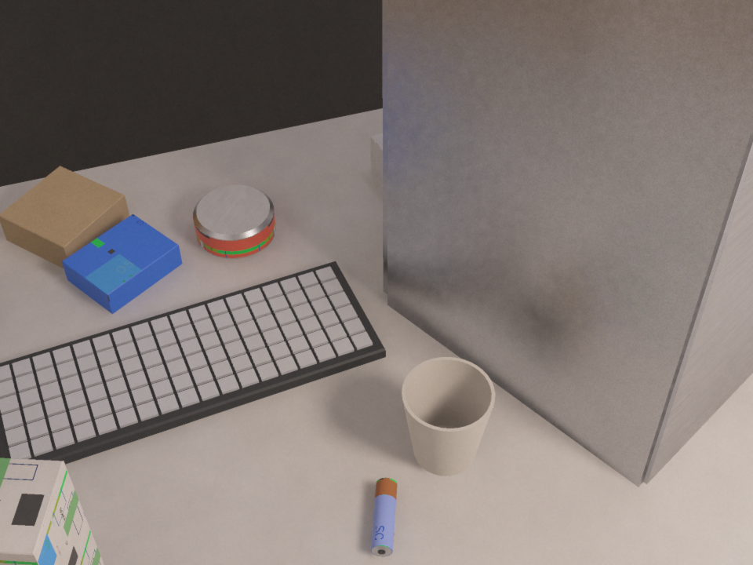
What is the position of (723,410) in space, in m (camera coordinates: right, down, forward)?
(0.318, 0.117, 0.971)

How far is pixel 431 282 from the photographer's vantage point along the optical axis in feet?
3.216

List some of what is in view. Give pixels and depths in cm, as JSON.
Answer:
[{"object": "cup", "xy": [447, 406], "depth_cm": 94.1}, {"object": "box", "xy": [62, 215], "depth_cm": 110.1}]

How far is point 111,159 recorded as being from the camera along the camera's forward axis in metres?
1.639

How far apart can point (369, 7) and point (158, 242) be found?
665 millimetres

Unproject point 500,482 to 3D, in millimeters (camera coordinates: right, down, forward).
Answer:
(107, 174, 919)

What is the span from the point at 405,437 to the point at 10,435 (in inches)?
13.76

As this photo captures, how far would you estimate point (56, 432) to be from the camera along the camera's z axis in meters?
0.937

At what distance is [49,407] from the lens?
37.65 inches

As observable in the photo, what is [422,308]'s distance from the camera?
3.338ft

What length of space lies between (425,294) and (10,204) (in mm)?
491

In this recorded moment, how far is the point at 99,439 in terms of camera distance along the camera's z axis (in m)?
0.935

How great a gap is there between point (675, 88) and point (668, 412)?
0.295 m

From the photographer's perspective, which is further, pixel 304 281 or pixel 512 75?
pixel 304 281

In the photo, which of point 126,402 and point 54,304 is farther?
point 54,304

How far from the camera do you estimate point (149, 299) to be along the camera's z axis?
107.0 centimetres

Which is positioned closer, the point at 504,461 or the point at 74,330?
the point at 504,461

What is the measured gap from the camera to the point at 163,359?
998 mm
